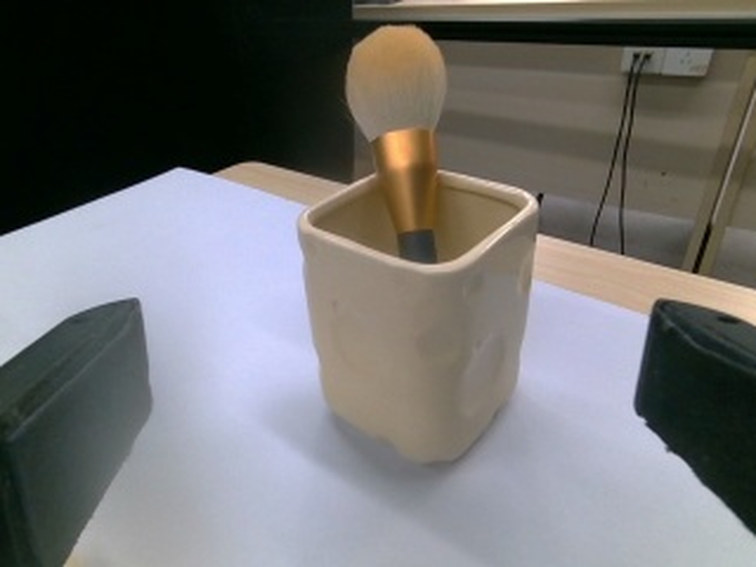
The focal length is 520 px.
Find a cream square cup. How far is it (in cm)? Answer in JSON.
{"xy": [419, 324], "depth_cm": 18.4}
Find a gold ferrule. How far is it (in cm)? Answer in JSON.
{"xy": [405, 147], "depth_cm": 22.8}
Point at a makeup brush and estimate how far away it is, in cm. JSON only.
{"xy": [398, 83], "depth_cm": 22.2}
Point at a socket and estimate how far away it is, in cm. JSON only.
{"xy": [655, 64], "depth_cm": 113.2}
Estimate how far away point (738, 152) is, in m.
1.12
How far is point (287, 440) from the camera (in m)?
0.25
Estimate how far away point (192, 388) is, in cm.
29.1
